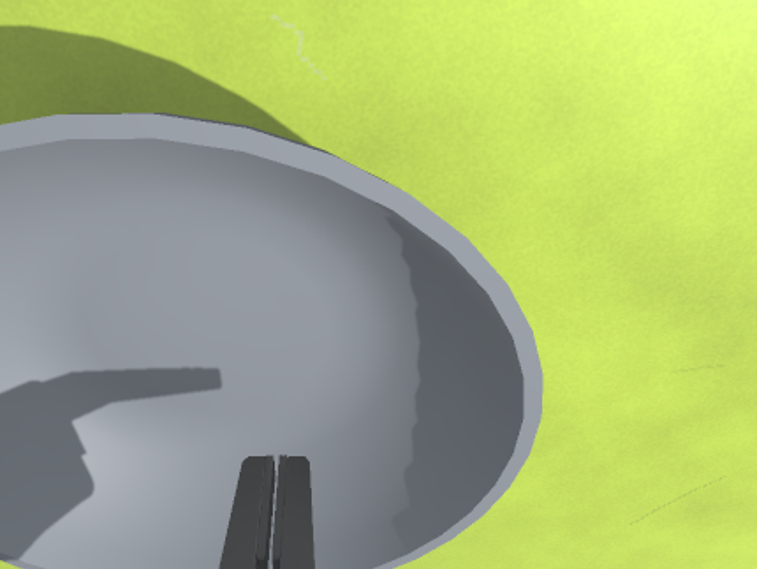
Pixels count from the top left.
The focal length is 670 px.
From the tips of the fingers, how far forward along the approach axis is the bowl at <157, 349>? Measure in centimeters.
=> Projected onto the approach axis, the distance from the fingertips to the bowl at <157, 349> comes to 2.4 cm.
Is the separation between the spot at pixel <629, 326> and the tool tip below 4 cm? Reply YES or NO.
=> NO
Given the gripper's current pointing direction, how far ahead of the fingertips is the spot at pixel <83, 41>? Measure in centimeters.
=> Along where the gripper points, the separation between its tips and the spot at pixel <83, 41> is 2.6 cm.
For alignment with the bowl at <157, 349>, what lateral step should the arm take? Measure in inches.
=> Lining my fingers up with the bowl at <157, 349> takes a sideways move of 1.0 in left.
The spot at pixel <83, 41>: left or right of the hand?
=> With respect to the fingers, the spot at pixel <83, 41> is located on the left.
